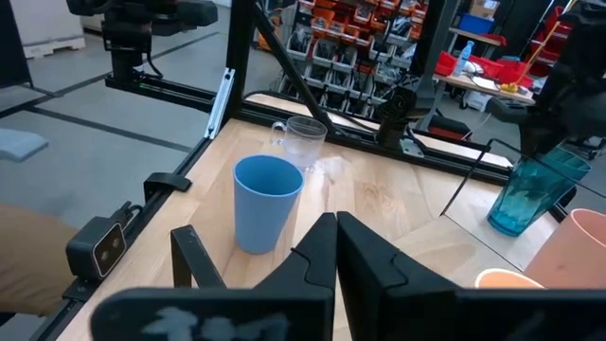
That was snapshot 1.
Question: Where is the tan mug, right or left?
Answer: right

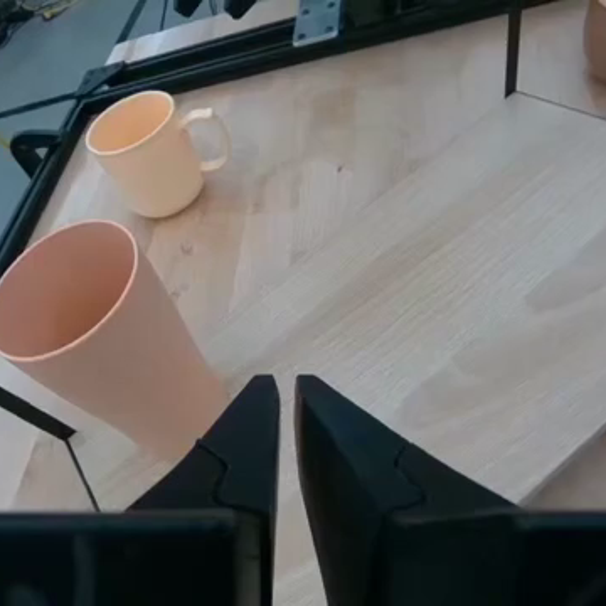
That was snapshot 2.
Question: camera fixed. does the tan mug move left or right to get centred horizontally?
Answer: right

